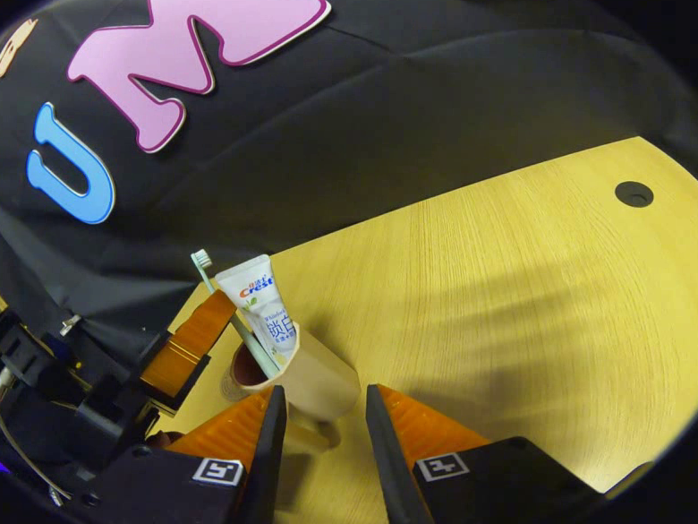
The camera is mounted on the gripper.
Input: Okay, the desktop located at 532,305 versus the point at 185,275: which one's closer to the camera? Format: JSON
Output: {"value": "desktop located at 532,305"}
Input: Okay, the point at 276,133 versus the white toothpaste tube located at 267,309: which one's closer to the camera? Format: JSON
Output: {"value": "white toothpaste tube located at 267,309"}
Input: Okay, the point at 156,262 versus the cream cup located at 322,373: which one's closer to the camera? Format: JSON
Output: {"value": "cream cup located at 322,373"}
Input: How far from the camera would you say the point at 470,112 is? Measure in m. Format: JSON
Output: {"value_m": 0.282}
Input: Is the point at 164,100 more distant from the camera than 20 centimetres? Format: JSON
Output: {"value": true}
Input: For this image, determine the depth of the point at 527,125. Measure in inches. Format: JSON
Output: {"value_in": 10.9}
